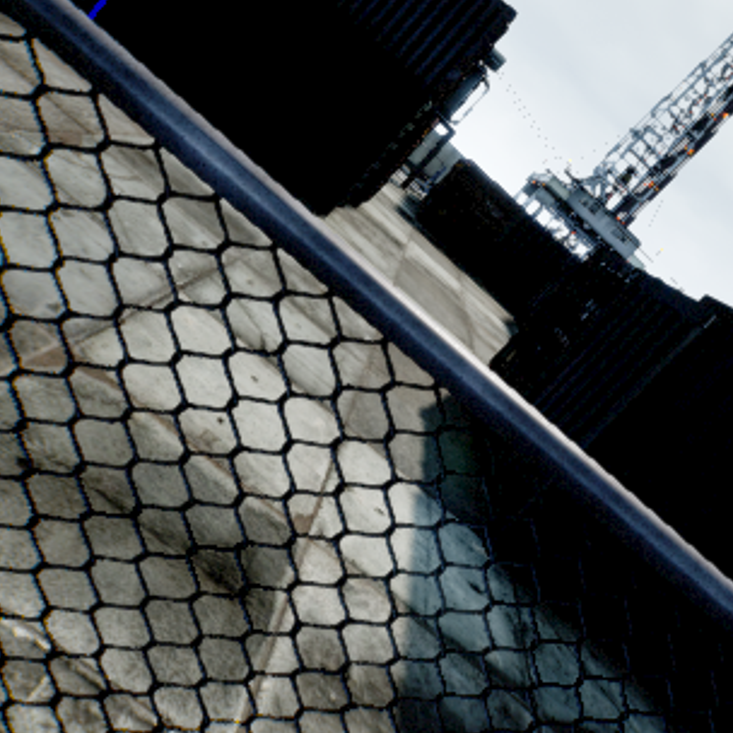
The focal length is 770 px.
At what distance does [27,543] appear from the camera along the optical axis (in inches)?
140

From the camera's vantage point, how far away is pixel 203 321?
6776 mm

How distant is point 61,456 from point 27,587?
0.90 meters

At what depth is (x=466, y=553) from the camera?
6793 millimetres

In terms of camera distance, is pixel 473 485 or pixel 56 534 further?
pixel 473 485

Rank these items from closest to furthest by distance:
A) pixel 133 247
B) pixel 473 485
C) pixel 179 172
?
pixel 133 247 < pixel 473 485 < pixel 179 172

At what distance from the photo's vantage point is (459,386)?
1165 millimetres

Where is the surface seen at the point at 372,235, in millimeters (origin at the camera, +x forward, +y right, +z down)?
(17603, 250, -3050)

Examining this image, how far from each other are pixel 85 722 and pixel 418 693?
2.14 meters

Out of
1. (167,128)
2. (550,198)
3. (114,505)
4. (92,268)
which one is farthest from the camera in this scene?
(550,198)

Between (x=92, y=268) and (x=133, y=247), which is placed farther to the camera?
(x=133, y=247)

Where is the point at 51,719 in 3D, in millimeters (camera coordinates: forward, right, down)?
(2989, -1075, 1233)

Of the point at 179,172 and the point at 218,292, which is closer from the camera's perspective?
the point at 218,292

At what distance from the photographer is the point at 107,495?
4153 mm

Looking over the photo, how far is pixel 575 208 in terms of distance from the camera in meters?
58.0

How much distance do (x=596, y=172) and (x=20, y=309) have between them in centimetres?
6577

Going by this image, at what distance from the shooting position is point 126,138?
31.2 ft

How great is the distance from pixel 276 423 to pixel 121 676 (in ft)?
9.78

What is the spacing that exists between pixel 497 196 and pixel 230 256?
20.7m

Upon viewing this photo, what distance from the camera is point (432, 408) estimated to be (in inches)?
382

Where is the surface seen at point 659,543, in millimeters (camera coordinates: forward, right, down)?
(1207, 478, 284)

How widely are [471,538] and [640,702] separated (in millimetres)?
2108

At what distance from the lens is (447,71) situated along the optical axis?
17.9 m
